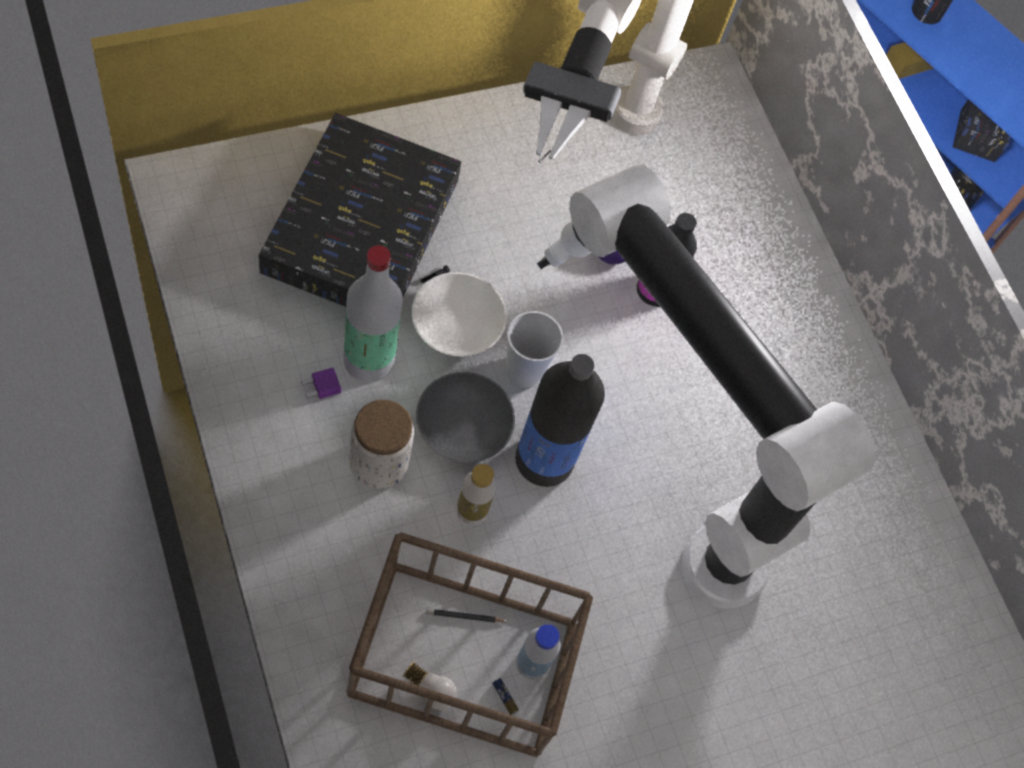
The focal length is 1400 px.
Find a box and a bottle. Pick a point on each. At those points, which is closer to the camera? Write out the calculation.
Box: at (358, 210), depth: about 213.2 cm
Bottle: at (559, 421), depth: about 183.7 cm
Depths: 183.7 < 213.2
Answer: bottle
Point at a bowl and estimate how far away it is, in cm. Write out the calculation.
Pixel: (459, 314)
Edges: (427, 282), (491, 346)
Size in the image = sqrt((491 - 427)^2 + (346 - 282)^2) = 91 px
Real size: about 13.8 cm
Distance = focal length * real size / size in the image = 1400 * 13.8 / 91 = 212.3 cm
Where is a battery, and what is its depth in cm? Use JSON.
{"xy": [505, 696], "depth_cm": 188.0}
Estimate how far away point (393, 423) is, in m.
1.903
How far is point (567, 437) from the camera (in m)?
1.876
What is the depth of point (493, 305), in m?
2.128
